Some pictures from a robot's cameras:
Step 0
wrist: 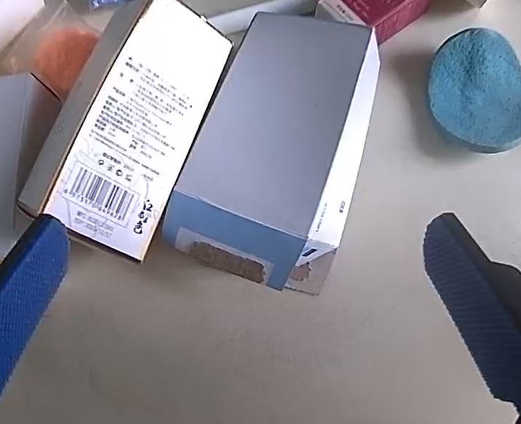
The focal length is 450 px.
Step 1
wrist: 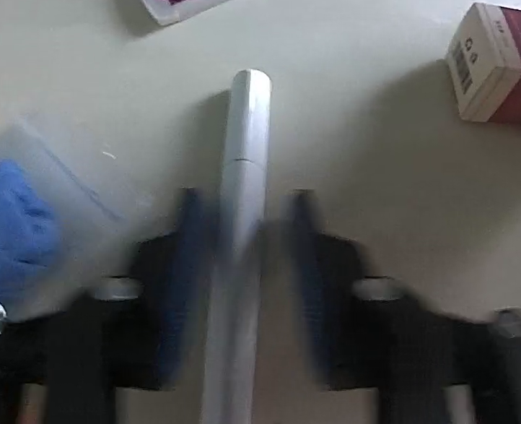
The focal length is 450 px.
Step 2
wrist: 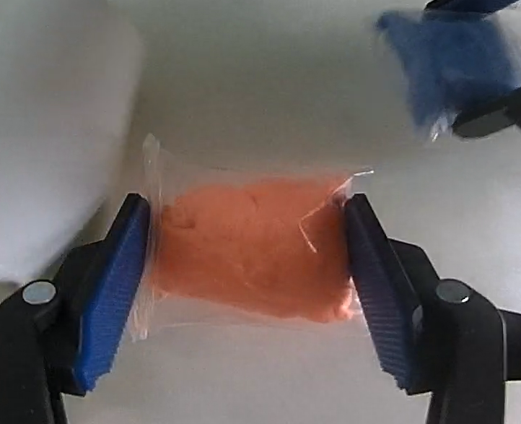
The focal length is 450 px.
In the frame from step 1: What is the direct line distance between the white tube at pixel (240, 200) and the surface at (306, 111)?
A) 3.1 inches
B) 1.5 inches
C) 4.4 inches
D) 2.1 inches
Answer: B
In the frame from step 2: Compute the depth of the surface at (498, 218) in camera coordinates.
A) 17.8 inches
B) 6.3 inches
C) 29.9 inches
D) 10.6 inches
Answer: B
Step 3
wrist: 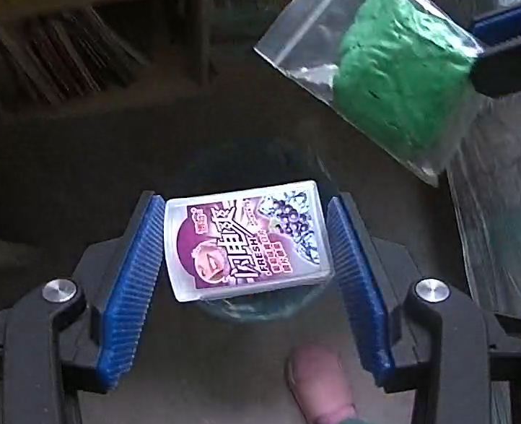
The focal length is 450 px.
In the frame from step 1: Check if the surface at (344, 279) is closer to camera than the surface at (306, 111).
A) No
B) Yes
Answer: B
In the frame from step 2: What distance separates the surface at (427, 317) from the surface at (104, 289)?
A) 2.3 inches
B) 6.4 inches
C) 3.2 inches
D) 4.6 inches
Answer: A
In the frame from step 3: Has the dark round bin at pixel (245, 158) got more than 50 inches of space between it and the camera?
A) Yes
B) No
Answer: B
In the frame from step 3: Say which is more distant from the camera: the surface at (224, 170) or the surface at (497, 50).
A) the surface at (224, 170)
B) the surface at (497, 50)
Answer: A
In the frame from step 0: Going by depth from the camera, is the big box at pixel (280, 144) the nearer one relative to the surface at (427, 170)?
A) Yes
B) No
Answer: A
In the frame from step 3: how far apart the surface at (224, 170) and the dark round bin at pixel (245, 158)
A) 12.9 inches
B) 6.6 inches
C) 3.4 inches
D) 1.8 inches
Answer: D
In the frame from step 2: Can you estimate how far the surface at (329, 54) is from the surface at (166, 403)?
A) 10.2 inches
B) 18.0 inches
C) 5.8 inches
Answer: C
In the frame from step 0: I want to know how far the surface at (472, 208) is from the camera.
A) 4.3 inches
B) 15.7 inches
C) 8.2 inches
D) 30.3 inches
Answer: C
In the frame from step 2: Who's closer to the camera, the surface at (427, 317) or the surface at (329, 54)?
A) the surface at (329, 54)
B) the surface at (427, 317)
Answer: B
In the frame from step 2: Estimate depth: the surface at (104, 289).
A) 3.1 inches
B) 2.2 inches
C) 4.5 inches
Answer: A
